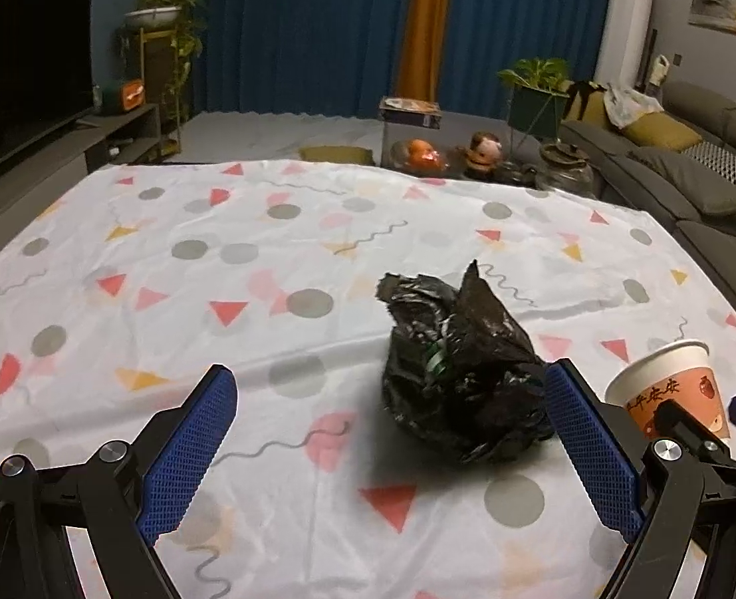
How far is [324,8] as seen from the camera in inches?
93.75

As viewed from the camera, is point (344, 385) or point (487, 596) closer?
point (487, 596)

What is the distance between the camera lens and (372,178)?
0.438 metres

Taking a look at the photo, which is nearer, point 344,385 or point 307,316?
point 344,385

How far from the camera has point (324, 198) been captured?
0.405m

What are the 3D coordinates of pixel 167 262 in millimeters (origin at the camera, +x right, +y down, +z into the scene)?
(-163, -27, 301)

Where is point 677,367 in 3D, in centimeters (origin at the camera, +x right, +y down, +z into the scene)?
(15.8, 4.0, 16.3)

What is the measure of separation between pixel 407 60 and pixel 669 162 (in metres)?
2.024

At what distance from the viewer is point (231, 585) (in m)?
0.134

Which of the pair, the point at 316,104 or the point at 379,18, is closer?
the point at 379,18

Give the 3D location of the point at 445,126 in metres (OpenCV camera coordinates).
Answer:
(0.312, -0.698, 1.513)

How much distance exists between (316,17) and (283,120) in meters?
0.829

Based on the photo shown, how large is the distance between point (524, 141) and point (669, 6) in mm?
2604

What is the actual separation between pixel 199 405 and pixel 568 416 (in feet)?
0.301

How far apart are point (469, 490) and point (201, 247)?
0.274 meters

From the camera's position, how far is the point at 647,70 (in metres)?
2.284

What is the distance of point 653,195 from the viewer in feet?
4.410

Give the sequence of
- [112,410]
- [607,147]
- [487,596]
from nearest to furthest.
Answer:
[487,596] < [112,410] < [607,147]

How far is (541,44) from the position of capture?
2.485 meters

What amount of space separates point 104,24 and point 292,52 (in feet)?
5.066

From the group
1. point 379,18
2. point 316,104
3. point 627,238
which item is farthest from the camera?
point 316,104

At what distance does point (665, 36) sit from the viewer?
1.994 meters

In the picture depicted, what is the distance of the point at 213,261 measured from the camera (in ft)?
1.011
